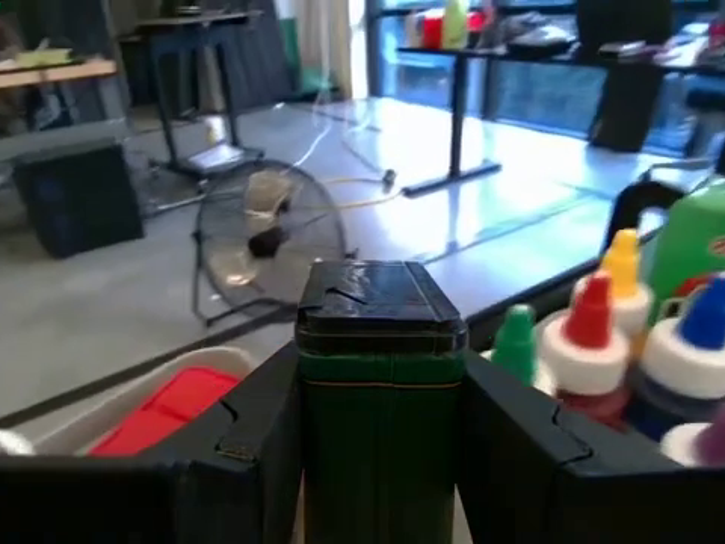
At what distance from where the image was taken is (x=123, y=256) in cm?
226.8

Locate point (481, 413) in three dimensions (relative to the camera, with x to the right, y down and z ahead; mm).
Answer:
(19, 23, 81)

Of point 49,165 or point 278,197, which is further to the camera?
point 49,165

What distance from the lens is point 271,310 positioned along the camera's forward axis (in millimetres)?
1710

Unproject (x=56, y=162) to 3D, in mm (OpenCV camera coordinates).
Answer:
(-1389, -497, 2109)

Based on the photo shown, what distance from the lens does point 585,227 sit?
2.430m

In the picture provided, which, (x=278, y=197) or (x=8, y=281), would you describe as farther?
(x=8, y=281)

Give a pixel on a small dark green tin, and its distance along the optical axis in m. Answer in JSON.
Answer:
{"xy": [378, 377], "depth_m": 0.085}

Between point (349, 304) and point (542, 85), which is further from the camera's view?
point (542, 85)

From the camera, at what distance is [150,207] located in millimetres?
2686

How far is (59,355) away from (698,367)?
6.219ft

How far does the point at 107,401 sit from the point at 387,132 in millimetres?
3937

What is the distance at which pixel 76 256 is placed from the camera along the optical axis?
2286 millimetres

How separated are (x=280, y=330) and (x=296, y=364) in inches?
65.90

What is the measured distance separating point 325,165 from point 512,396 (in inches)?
130.18

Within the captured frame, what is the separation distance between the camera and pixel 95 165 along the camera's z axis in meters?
2.212

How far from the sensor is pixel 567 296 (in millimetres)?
349

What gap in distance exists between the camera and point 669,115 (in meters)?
3.083
